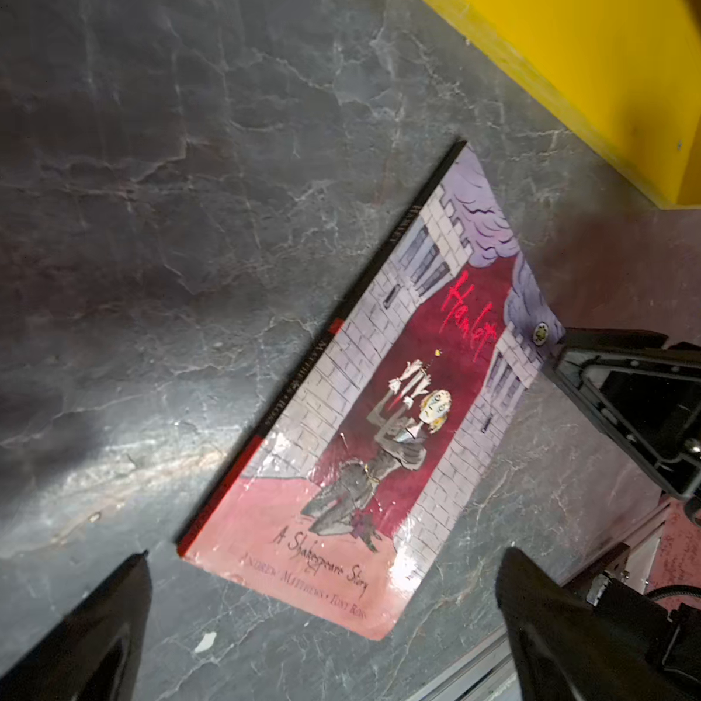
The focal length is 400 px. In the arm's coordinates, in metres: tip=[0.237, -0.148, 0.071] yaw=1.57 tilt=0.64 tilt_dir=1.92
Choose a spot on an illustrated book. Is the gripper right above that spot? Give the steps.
Illustrated book: pixel (405, 395)
Going straight down, the gripper lands at: (219, 457)
Offset right in the image: about 0.091 m
Offset up in the image: about 0.005 m
Image right, in the arm's axes = (cos(yaw), sin(yaw)) = (cos(1.57), sin(1.57)) = (0.001, 1.000)
Image up, in the arm's axes = (-sin(yaw), cos(yaw)) = (-1.000, 0.001)
Move = offset right * image right + offset up * image up = 0.091 * (0.001, 1.000) + 0.005 * (-1.000, 0.001) = (-0.005, 0.091) m
New position = tip + move = (0.237, -0.148) + (-0.005, 0.091) = (0.232, -0.057) m
Distance to move = sqrt((-0.005)^2 + 0.091^2) = 0.091 m
Lined up (within 0.02 m)? 0.091 >= 0.02, so no
